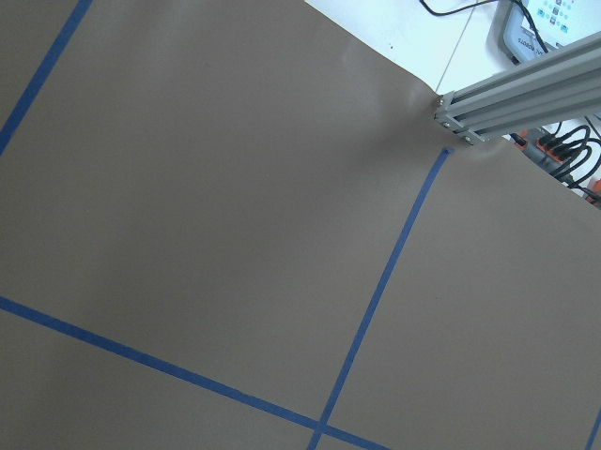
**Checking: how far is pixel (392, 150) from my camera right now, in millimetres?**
About 498 mm

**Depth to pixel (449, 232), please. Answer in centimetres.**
About 52.5 cm

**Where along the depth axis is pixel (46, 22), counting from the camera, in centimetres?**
About 39.0 cm

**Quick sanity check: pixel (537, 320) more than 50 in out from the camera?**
No

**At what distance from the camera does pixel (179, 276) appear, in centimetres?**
About 42.9 cm

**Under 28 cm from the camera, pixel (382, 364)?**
No

